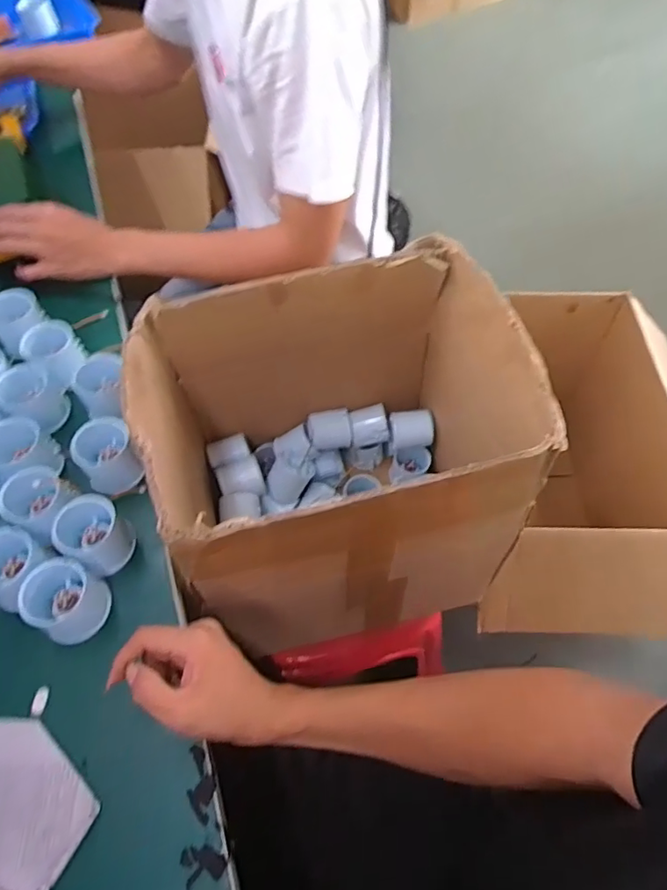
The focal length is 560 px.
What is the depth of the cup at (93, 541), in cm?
49.7
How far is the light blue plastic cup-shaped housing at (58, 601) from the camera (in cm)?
46.9
